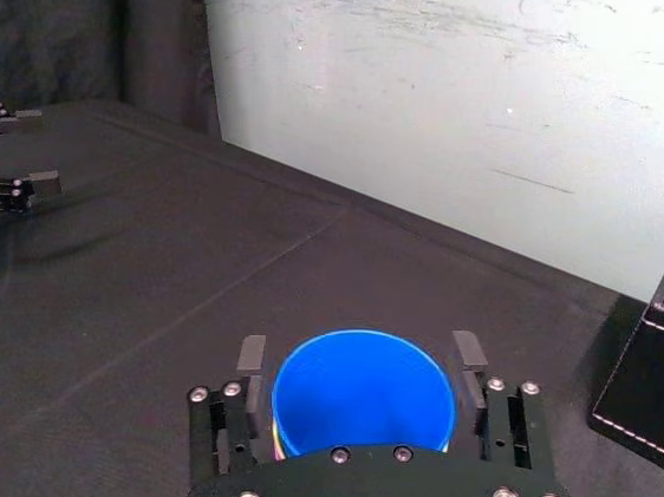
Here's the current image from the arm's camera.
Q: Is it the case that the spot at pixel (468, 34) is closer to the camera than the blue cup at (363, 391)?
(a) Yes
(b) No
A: (b) No
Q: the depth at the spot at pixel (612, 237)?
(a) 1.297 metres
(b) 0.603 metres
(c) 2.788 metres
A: (b) 0.603 metres
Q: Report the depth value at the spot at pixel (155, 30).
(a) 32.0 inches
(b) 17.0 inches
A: (a) 32.0 inches
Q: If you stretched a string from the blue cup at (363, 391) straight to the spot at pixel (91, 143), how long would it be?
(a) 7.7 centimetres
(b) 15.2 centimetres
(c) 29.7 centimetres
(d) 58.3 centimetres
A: (d) 58.3 centimetres
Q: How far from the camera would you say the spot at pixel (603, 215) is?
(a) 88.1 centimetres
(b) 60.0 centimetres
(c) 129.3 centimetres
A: (b) 60.0 centimetres
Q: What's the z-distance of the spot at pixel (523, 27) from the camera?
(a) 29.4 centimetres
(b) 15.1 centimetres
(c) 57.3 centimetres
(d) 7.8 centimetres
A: (c) 57.3 centimetres
